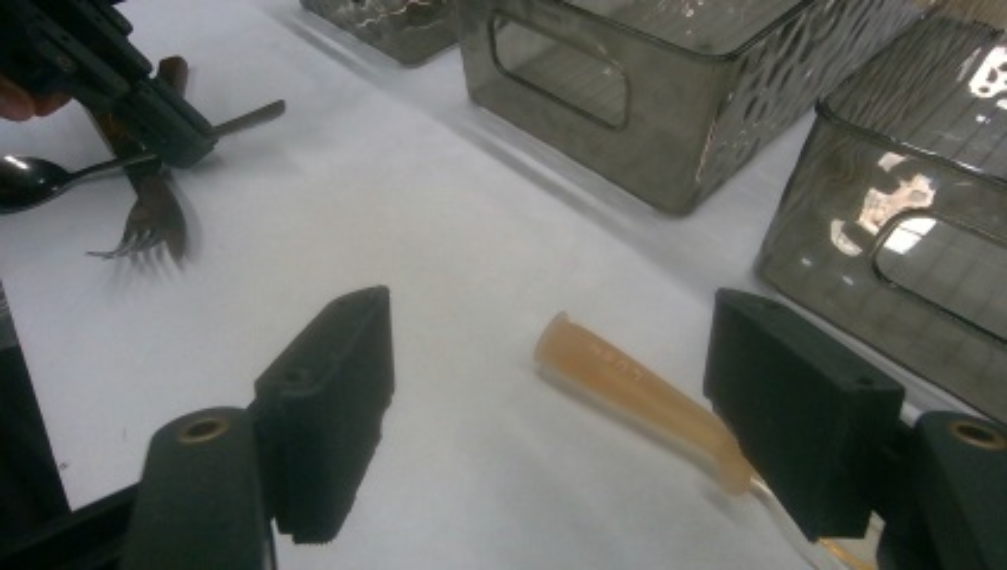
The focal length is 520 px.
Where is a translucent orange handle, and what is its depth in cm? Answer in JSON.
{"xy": [630, 393], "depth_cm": 17.1}
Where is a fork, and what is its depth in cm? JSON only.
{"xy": [148, 224], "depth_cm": 25.4}
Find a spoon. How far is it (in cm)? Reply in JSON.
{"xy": [36, 179], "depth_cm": 27.7}
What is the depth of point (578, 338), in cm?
18.1
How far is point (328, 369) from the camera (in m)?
0.068
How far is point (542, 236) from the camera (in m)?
0.233
